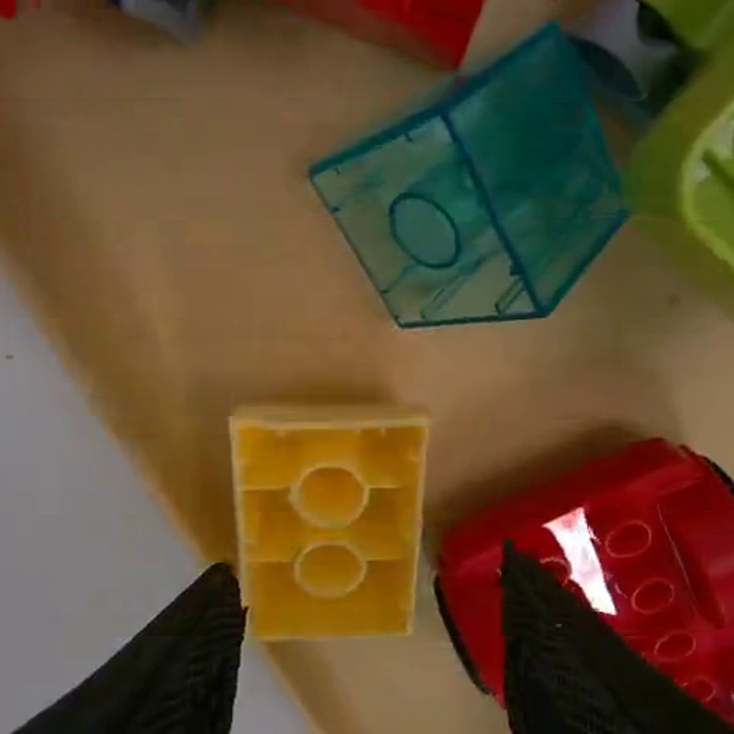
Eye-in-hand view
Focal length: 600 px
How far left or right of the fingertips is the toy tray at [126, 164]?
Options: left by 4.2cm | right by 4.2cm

left by 4.2cm

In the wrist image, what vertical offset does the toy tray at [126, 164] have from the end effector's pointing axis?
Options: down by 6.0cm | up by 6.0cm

up by 6.0cm

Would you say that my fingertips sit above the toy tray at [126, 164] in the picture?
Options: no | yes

no

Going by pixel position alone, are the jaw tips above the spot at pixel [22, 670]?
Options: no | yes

yes

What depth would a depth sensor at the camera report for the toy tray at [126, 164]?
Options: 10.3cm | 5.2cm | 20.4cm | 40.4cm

10.3cm

